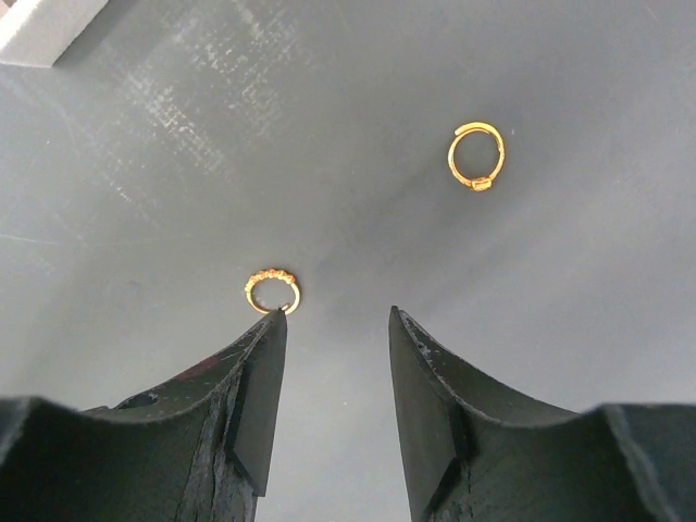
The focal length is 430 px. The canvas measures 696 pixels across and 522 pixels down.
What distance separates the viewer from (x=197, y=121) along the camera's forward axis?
0.156 meters

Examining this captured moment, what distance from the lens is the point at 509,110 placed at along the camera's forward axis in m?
0.157

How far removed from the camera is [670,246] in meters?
0.179

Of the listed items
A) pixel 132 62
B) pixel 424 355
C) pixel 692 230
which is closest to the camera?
pixel 424 355

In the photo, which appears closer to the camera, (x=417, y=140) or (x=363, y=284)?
(x=417, y=140)

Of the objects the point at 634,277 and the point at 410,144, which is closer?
the point at 410,144

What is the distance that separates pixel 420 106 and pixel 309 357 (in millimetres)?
116

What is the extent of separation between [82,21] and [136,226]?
72 mm

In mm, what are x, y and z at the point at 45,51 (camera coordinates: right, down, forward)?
(-98, -69, 136)

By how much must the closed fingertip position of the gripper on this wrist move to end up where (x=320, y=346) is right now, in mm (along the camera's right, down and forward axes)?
(-9, 17, 44)

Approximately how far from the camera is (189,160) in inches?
6.33

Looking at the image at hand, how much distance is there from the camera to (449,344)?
7.64 inches

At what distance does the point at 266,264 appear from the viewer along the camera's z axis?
0.178m

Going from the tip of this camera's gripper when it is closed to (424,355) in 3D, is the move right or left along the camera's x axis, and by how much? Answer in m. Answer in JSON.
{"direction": "right", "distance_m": 0.022}

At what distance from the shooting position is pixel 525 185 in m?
0.167

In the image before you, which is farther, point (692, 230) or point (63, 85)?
point (692, 230)

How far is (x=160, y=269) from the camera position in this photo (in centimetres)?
17.7

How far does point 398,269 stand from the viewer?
7.07 inches

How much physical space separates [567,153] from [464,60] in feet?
0.177

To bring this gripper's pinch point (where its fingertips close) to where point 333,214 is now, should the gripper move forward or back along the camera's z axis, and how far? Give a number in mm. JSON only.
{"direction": "forward", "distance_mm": 21}

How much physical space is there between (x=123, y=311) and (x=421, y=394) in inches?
5.75

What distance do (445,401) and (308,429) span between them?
151 millimetres

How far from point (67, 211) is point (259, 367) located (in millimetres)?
120

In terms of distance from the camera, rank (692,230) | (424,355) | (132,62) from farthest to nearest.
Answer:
1. (692,230)
2. (132,62)
3. (424,355)

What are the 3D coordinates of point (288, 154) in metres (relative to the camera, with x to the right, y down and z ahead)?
(-0.022, -0.041, 0.161)

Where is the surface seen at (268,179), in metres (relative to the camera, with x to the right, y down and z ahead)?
(-0.031, -0.033, 0.164)

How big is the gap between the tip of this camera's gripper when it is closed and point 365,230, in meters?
0.043
